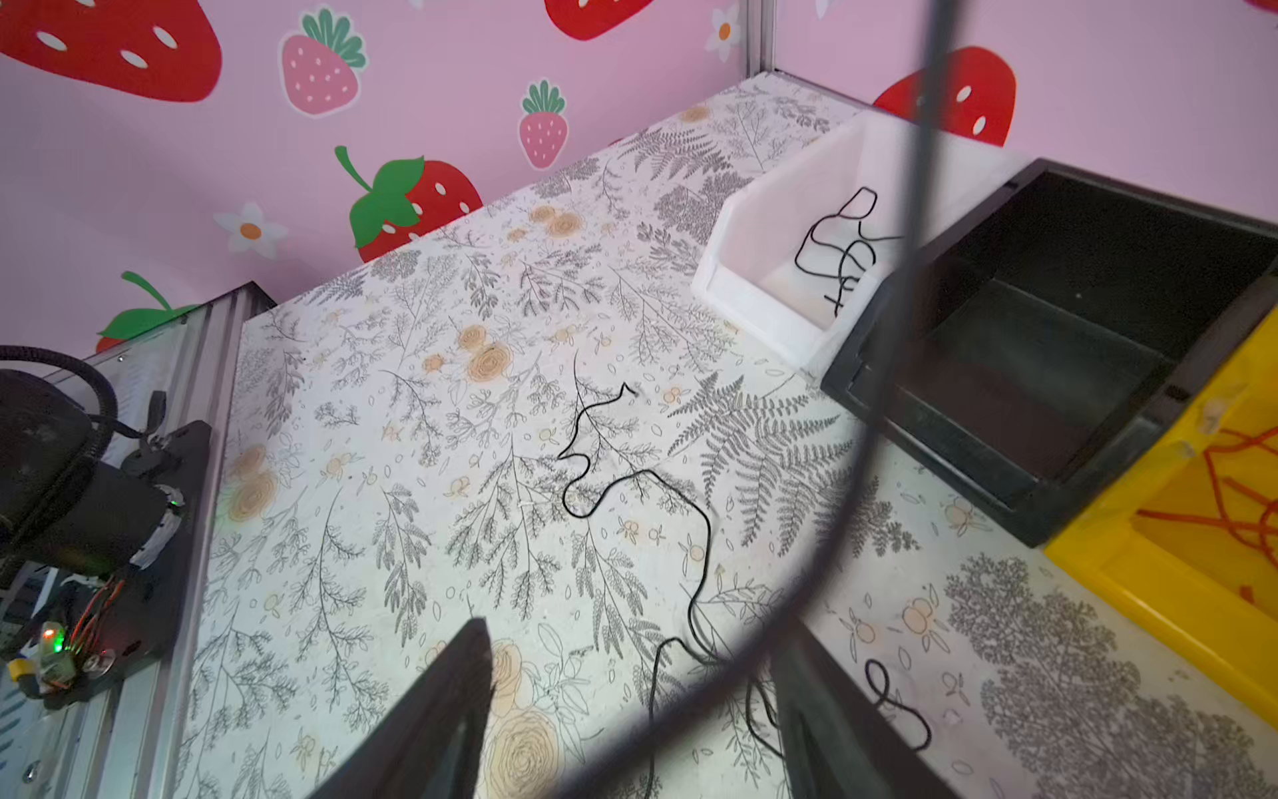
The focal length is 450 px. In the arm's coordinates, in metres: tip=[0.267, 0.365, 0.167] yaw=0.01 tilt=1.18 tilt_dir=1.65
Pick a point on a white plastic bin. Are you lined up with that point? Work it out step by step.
White plastic bin: at (743, 289)
Spot straight below the gripper: (684, 729)
Offset right in the image ≈ 0.064 m
Offset up in the image ≈ 0.225 m
Image right, in the arm's axes = (cos(yaw), sin(yaw)) = (cos(0.01), sin(0.01)) = (1.000, 0.010)
Image up, in the arm's axes = (-sin(yaw), cos(yaw)) = (-0.010, 1.000)
Move = offset right × image right + offset up × image up = 0.064 × (1.000, 0.010) + 0.225 × (-0.010, 1.000) = (0.062, 0.226) m
Goal = tip + move = (0.267, 0.365) + (0.062, 0.226) = (0.329, 0.591) m
Length of the move = √(0.062² + 0.226²) = 0.234 m
Lined up (within 0.02 m)? 0.234 ≥ 0.02, so no
